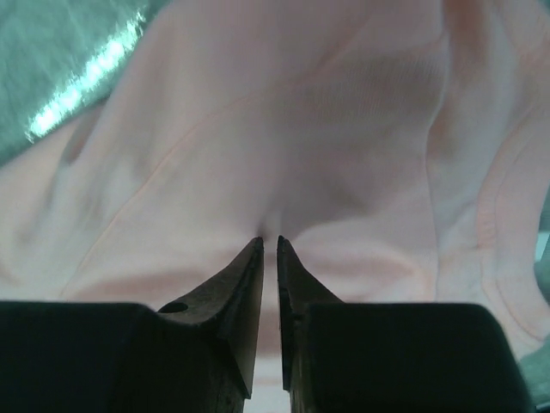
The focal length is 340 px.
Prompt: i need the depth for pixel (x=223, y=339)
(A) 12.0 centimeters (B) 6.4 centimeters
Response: B

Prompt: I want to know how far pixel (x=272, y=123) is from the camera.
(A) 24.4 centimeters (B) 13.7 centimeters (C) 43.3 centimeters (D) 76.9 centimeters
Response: B

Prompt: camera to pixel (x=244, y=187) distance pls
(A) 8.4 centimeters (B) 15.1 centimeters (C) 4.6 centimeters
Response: B

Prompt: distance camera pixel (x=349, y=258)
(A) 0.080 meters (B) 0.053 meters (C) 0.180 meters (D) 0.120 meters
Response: C

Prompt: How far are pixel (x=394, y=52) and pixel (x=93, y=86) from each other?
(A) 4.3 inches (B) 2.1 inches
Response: A

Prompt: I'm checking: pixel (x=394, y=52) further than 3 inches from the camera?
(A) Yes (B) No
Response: A

